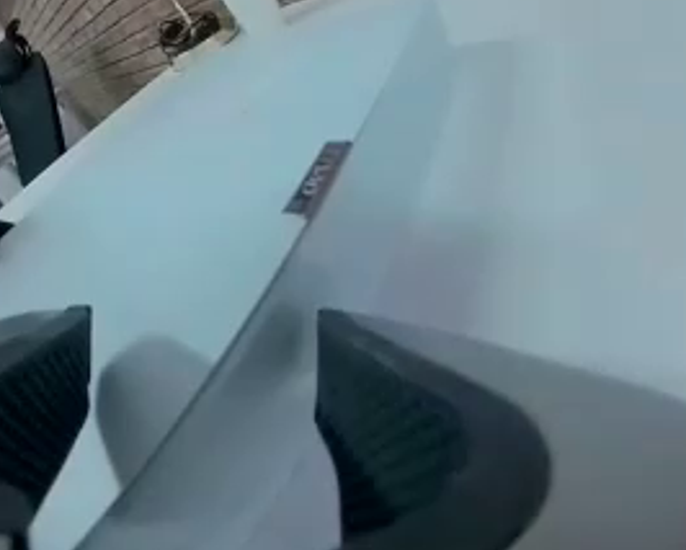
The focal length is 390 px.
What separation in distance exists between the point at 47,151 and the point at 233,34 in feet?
2.86

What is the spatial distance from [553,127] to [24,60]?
1.40 meters

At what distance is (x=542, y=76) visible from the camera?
225mm

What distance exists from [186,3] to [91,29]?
0.65 meters

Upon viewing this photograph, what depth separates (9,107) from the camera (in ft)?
3.14

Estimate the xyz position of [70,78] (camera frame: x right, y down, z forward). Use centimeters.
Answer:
(-135.9, -93.5, 146.6)

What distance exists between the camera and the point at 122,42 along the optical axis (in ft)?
3.07

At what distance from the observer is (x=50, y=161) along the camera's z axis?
983 mm

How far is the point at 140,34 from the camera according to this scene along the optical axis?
848 mm

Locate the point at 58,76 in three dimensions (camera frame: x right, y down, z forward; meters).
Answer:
(-1.557, -1.030, 1.564)

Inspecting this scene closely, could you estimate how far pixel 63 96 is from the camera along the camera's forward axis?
177.0 cm

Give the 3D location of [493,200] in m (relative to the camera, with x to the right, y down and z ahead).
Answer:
(0.074, -0.032, 0.196)

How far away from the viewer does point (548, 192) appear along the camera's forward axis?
0.610 feet

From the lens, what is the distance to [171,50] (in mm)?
555

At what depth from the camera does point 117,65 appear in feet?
3.56
